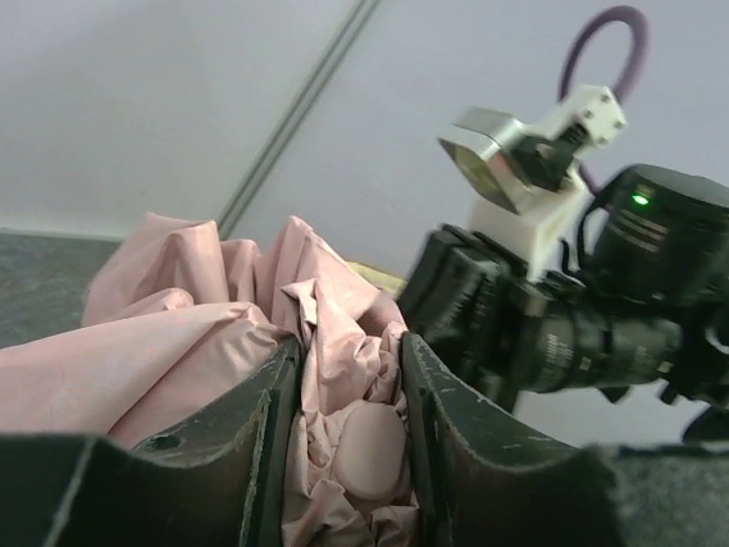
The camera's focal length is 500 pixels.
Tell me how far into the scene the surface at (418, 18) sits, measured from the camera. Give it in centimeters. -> Roughly 87.5 cm from the viewpoint.
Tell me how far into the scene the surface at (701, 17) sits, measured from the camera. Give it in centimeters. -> Roughly 69.2 cm from the viewpoint.
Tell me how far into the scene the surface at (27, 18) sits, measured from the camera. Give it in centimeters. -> Roughly 55.2 cm from the viewpoint.
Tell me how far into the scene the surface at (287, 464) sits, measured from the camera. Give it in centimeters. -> Roughly 11.6 cm from the viewpoint.
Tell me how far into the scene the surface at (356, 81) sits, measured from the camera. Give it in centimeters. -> Roughly 92.4 cm from the viewpoint.
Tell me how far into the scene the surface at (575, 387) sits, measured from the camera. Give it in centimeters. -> Roughly 25.4 cm from the viewpoint.
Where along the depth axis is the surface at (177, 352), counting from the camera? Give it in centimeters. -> 15.1 cm from the camera.
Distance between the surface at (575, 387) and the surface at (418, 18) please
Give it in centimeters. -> ~79.8 cm
